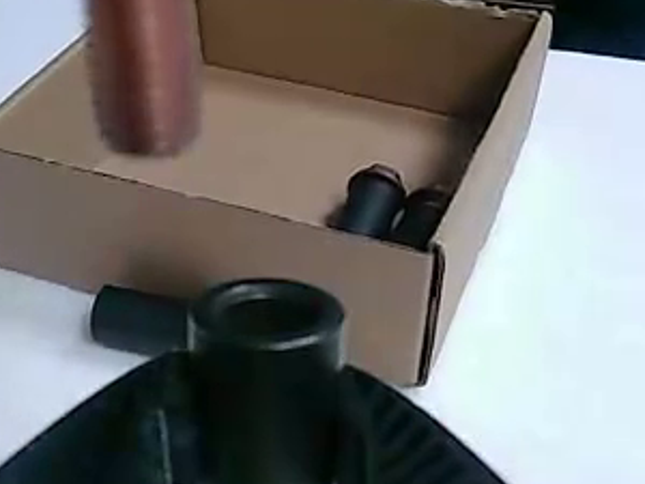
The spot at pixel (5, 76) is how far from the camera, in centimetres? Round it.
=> 42 cm.
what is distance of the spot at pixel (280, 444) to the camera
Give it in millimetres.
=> 127 mm.
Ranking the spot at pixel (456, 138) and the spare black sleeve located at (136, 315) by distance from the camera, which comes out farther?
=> The spot at pixel (456, 138).
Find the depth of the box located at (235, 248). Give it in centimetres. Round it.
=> 29 cm.
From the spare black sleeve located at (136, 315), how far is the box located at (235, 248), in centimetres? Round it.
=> 4 cm.
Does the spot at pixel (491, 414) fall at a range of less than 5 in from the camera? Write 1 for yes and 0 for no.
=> 0
